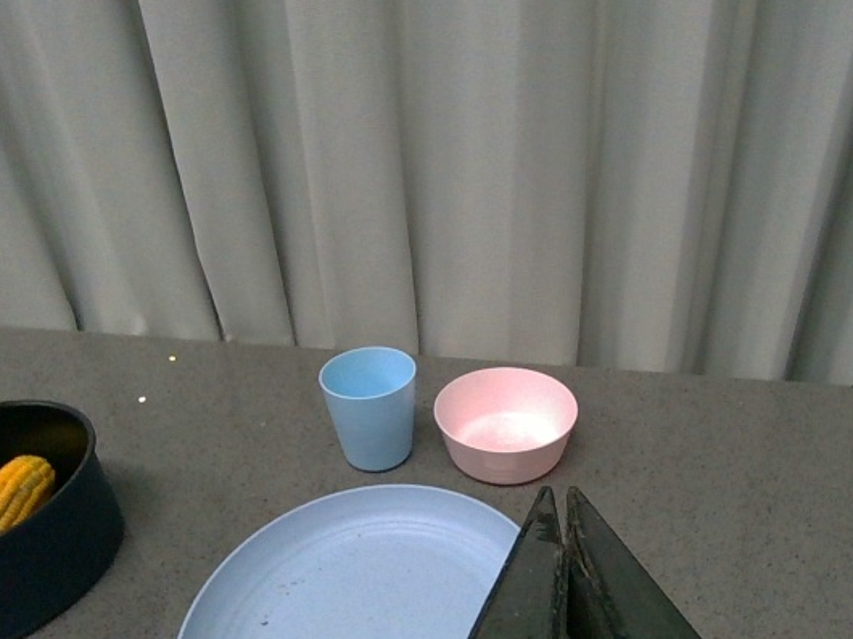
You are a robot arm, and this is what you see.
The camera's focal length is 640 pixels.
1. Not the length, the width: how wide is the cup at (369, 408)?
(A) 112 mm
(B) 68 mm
B
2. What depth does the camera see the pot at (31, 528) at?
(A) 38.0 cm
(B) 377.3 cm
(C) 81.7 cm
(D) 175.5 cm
A
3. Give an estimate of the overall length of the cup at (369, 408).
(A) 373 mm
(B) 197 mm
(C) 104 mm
C
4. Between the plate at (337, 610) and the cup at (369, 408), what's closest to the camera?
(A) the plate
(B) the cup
A
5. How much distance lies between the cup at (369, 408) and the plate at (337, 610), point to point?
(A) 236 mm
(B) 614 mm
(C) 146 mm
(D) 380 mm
C
